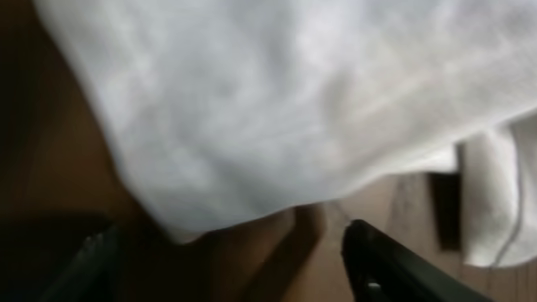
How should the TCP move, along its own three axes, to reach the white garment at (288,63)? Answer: 0.014 metres right, 0.050 metres up, 0.008 metres forward
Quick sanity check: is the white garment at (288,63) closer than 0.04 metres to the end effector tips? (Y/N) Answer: N
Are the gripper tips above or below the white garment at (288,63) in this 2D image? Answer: below
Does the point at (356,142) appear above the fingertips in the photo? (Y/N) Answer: Y
